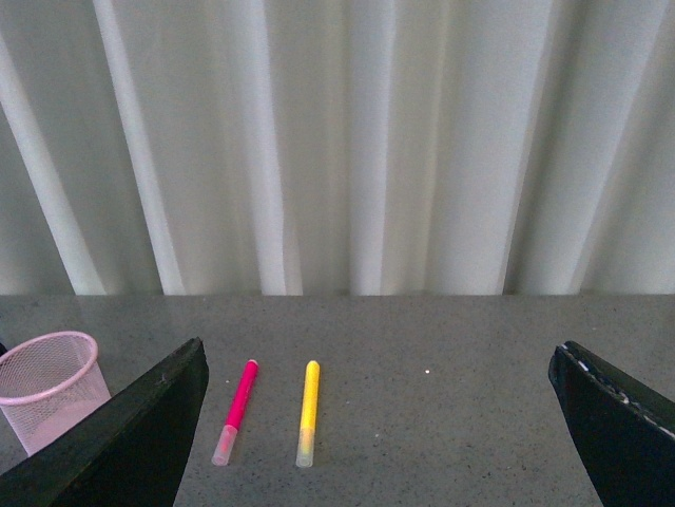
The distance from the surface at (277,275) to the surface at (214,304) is 4in.
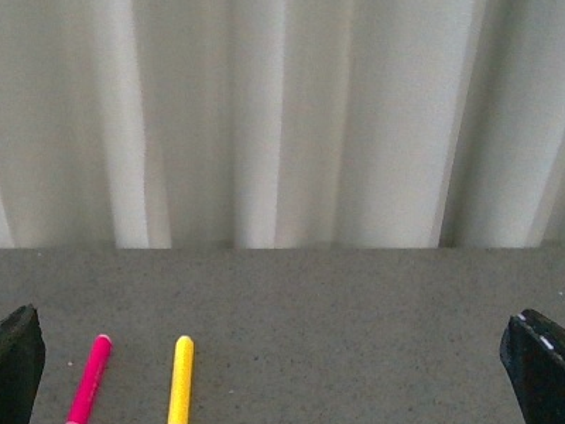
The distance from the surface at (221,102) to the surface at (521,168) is 13in.
